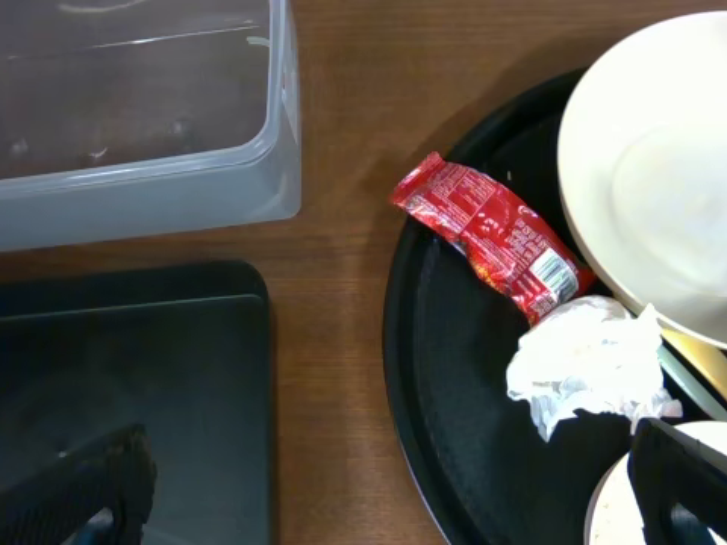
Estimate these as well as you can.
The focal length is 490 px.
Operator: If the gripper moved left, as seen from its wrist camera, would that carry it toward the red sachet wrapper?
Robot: No.
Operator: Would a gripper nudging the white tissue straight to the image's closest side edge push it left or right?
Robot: Right.
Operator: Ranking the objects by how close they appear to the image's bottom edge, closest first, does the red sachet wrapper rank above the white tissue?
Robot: No.
